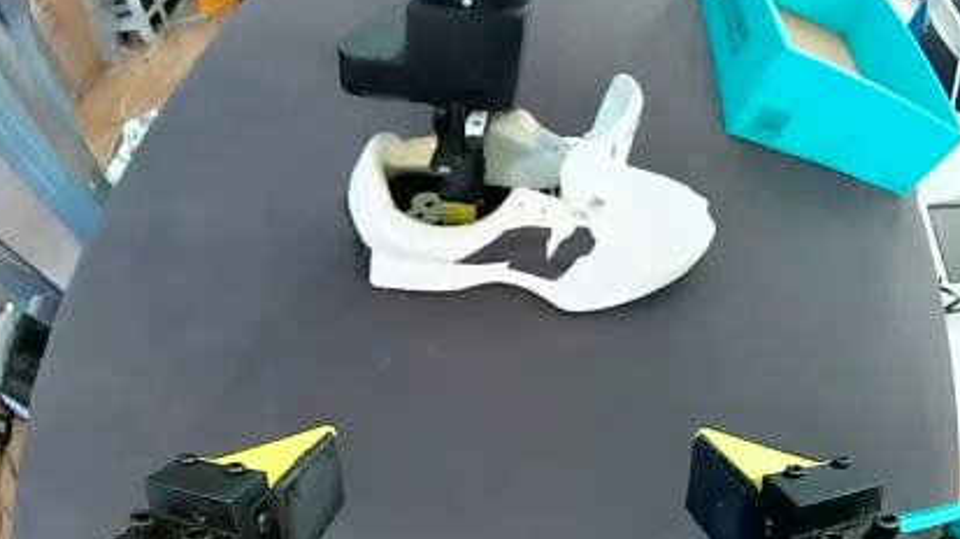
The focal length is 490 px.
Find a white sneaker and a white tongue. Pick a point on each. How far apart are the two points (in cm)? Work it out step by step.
White sneaker: at (614, 233), depth ≈ 34.9 cm
White tongue: at (593, 166), depth ≈ 30.4 cm
Offset across the image ≈ 4.6 cm
Depth offset = 34.9 − 30.4 = 4.5 cm
Total distance = √(offset across the image² + depth offset²) = √(4.6² + 4.5²) = 6.4 cm
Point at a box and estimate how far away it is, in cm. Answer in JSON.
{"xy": [826, 82], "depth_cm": 40.1}
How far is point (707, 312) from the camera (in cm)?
40.4
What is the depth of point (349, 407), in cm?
33.4
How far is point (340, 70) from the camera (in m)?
0.26
